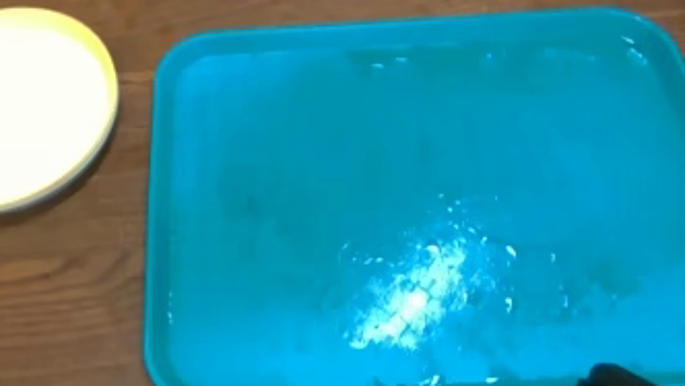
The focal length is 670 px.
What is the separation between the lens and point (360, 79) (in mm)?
541

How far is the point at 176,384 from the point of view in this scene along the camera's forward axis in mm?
411

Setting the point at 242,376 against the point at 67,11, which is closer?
the point at 242,376

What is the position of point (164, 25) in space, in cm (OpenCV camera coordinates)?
(-15.5, -14.5, 56.2)

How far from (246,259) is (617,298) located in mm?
244

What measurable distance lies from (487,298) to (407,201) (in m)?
0.085

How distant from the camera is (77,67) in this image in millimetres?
510

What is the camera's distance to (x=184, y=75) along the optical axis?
0.531 meters

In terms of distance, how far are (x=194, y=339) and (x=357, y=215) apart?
14.1cm

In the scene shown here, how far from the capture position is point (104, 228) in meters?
0.467

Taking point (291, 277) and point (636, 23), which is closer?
point (291, 277)

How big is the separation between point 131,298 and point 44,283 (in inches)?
2.48

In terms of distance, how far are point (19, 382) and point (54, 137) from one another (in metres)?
0.181

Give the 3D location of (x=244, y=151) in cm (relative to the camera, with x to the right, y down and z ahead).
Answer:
(-7.5, -3.1, 50.1)

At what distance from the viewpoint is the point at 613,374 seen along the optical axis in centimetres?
9.5

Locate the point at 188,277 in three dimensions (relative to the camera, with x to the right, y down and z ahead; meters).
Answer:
(-0.105, 0.058, 0.451)

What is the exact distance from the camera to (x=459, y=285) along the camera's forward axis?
0.463m

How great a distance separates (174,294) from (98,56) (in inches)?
8.03

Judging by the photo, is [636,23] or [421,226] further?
[636,23]

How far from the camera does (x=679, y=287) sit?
1.547 ft

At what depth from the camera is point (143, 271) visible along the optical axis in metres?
0.453
